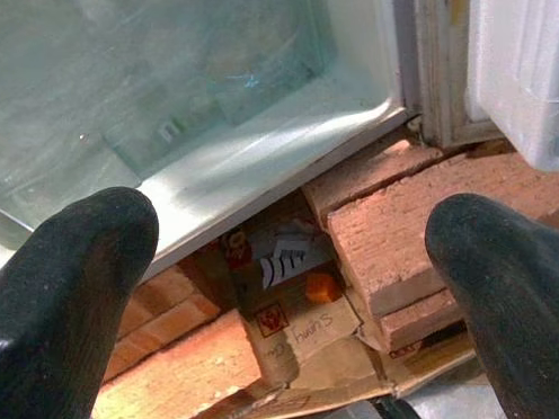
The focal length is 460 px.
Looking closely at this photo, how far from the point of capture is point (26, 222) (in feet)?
1.44

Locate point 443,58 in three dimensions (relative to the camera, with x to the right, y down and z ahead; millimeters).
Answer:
(120, -111, 337)

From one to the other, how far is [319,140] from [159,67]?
160 millimetres

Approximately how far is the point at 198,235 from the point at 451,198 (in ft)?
1.15

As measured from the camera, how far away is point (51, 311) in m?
0.06

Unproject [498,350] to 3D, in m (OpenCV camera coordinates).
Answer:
(0.037, 0.024, 0.080)

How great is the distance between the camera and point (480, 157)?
43.1 centimetres

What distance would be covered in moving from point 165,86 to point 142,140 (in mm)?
61

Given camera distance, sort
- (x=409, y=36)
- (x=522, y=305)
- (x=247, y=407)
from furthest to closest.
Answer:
(x=247, y=407)
(x=409, y=36)
(x=522, y=305)

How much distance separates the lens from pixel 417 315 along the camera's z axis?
0.45m

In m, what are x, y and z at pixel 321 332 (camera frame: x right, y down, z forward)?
(0.052, 0.153, 0.586)

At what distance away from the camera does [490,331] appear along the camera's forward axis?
8.2cm

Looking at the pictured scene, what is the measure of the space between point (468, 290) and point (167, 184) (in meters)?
0.40

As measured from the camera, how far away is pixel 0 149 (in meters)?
0.38

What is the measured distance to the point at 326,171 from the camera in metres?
0.47

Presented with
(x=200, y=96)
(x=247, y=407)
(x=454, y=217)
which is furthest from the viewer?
(x=247, y=407)

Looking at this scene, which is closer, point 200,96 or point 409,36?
point 409,36

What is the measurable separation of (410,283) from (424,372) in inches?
5.29

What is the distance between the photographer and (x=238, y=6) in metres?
0.39

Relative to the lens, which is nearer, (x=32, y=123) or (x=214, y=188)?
(x=32, y=123)

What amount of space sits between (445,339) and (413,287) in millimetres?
129

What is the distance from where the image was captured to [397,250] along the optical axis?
1.357ft
